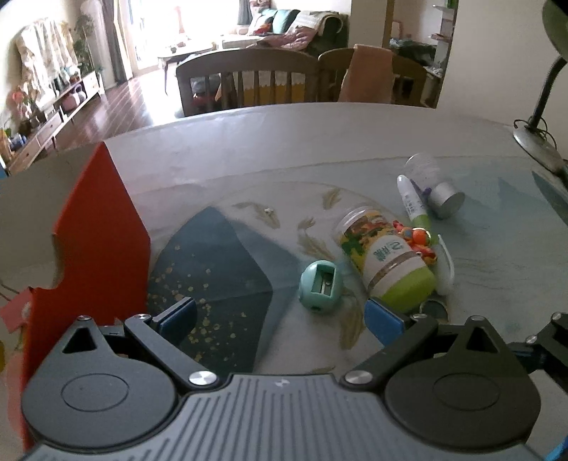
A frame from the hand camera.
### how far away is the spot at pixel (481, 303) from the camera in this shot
18.2 cm.

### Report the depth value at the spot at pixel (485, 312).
17.6 cm.

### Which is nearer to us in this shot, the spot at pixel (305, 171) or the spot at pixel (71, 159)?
The spot at pixel (71, 159).

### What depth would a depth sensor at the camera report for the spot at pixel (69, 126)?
232.4 cm.

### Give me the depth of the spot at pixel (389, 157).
31.5 cm.

